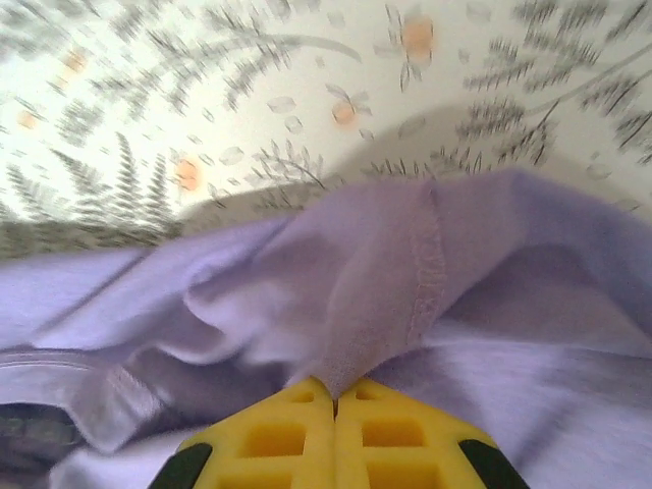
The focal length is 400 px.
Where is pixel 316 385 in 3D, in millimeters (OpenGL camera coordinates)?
(-3, -30, -84)

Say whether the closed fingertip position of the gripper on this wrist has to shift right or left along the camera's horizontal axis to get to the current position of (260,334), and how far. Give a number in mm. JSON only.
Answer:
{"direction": "left", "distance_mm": 27}

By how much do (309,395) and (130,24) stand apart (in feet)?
0.685

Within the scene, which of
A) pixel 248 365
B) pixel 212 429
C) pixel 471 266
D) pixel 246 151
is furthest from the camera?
pixel 246 151

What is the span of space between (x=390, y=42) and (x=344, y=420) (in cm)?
15.0

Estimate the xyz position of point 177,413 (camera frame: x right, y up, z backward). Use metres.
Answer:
(-0.061, -0.069, -0.160)

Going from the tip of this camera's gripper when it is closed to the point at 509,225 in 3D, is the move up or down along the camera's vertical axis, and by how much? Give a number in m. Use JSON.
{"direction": "up", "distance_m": 0.042}

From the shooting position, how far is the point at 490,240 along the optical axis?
0.130 metres

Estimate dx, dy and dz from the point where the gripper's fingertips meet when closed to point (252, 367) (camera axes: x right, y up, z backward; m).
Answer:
(-0.032, -0.013, -0.064)

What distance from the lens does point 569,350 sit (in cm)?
11.8

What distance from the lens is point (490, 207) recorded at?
0.134 metres

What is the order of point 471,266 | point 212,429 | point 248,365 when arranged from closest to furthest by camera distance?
point 212,429
point 471,266
point 248,365

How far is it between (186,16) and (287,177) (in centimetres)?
9.8

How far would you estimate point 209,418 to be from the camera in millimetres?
158

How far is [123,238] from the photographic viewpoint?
193 mm

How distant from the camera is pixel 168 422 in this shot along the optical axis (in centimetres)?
16.1

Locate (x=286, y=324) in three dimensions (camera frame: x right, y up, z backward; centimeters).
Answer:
(-1.6, -2.9, -14.6)

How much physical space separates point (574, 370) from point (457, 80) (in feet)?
0.365

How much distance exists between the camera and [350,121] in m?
0.166

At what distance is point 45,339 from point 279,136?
0.472 feet

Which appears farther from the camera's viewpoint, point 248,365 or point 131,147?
point 131,147

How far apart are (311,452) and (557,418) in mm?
95

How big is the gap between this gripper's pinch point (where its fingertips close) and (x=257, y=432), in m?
0.027

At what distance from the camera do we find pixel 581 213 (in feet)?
0.437

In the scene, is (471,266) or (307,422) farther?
(471,266)

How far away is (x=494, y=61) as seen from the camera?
0.153m
